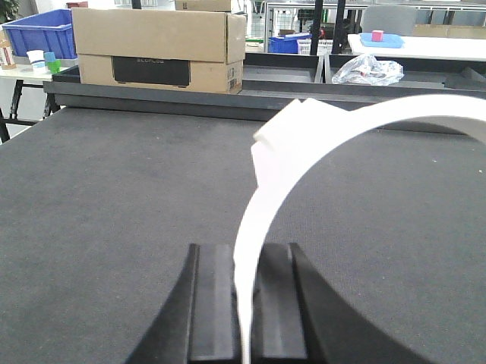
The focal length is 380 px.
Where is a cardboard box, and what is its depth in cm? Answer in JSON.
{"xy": [159, 46], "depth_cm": 110.5}
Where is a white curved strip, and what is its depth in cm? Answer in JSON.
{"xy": [304, 151], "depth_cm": 11.5}
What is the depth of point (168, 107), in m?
1.160
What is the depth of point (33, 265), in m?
0.583
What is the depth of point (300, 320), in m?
0.083
